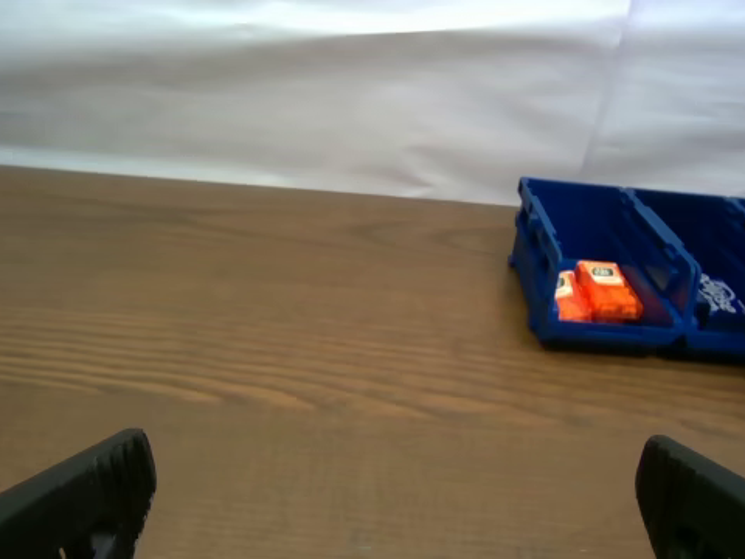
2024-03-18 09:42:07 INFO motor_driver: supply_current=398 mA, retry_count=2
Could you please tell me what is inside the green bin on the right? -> The bin is actually blue, and it holds small orange packages with pale labels.
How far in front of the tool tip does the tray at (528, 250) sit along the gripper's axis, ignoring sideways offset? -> approximately 33.9 cm
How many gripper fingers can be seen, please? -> Two gripper fingers can be seen.
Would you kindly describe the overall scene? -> A brown wood-grain surface fills most of the view, with a whitish sheet hanging behind it. Blue plastic bins holding a few small items sit on the right. Two dark gripper fingers reach in from the lower corners.
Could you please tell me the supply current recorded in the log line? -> 398 mA
